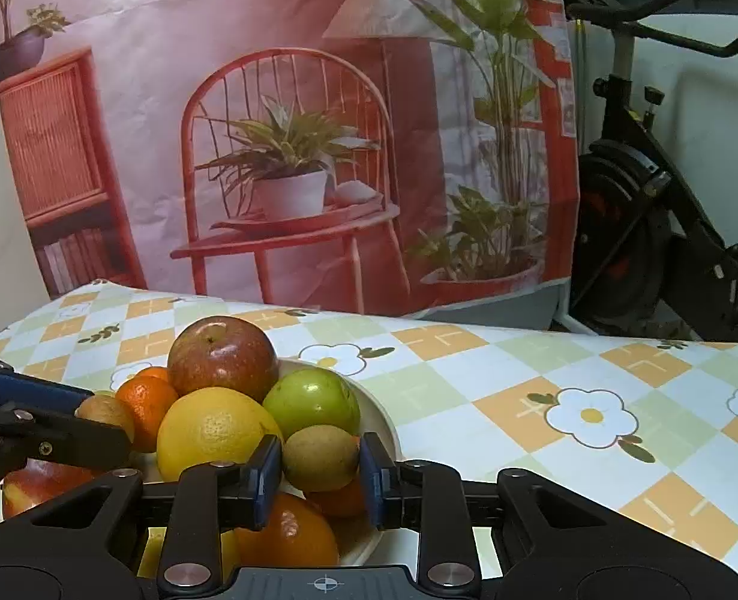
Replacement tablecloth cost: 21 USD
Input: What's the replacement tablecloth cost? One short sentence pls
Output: The replacement tablecloth costs 21 USD.
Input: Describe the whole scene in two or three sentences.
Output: A black gripper holds a small brownish round fruit over a pale dish piled with assorted fruit, on a table with a checked floral cloth. Another gripper reaches in from the left with a similar brown fruit. Behind the table are a reddish backdrop printed with a chair and potted plants, and a dark exercise bike.
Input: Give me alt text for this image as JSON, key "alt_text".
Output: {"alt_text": "Robot grippers handling fruit at a dish on a floral checked tablecloth, with a printed backdrop of a chair and plants behind"}
Input: distance camera the shallow cream round bowl at (378, 415)
Output: 20.8 centimetres.
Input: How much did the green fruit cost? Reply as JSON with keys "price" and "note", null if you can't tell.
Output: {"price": null, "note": "can't tell the cost from the photo"}
Input: Nearer to camera: the surface at (698, 390), or the surface at (138, 343)?
Output: The surface at (698, 390).
